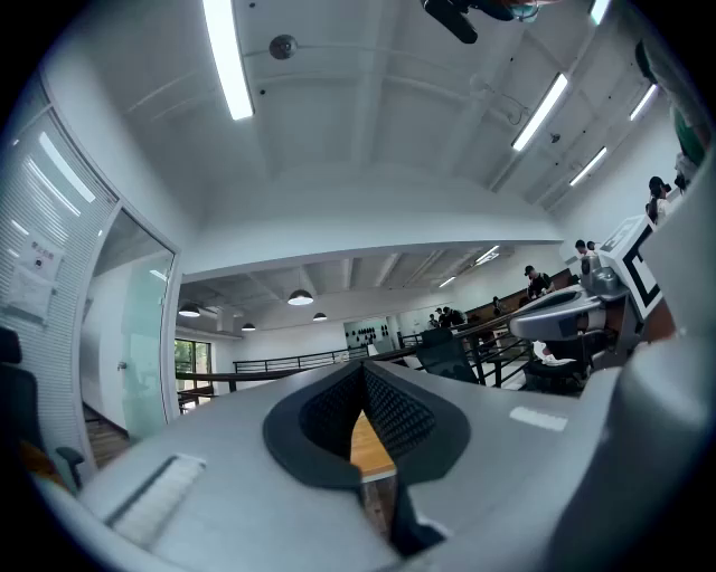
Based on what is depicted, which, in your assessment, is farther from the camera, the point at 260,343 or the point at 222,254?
the point at 260,343

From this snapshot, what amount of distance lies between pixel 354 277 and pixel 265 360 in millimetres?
5148

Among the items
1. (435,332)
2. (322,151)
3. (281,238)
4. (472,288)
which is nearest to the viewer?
(435,332)

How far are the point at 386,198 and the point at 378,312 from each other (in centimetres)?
556.4

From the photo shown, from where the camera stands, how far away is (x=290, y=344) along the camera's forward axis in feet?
21.519

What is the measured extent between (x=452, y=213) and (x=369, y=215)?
1327 millimetres

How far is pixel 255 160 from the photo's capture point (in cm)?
185.3

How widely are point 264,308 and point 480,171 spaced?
845.1 centimetres

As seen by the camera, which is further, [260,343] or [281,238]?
[260,343]

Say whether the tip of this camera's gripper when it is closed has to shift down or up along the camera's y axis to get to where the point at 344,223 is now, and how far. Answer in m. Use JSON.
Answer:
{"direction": "up", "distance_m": 0.752}

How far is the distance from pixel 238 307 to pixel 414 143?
24.909 feet

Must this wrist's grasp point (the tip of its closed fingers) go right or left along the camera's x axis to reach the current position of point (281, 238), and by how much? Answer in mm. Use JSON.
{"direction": "left", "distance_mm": 927}

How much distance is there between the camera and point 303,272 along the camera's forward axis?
4.908 metres

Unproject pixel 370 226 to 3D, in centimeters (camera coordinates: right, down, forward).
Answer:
(13.3, -67.7, 201.8)

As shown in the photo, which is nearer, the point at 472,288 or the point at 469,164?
the point at 469,164

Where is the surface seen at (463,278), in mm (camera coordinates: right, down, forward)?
(4492, -91, 6635)

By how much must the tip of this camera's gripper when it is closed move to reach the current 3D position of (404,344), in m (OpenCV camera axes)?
(1.933, 2.751, 6.868)

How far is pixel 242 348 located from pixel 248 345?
1.160 feet

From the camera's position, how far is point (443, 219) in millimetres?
2227

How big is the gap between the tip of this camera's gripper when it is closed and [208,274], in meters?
2.399

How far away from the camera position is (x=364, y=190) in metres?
2.268

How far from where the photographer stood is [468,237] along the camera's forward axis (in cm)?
214.6

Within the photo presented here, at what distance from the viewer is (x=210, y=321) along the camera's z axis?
448.8 centimetres

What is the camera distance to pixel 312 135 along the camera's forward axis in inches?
72.97

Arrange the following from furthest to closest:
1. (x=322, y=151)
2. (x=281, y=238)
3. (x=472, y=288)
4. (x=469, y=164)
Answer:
(x=472, y=288), (x=469, y=164), (x=322, y=151), (x=281, y=238)

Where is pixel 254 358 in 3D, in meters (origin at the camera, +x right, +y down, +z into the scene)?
(-4.519, 3.322, 6.157)

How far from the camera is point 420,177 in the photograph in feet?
8.377
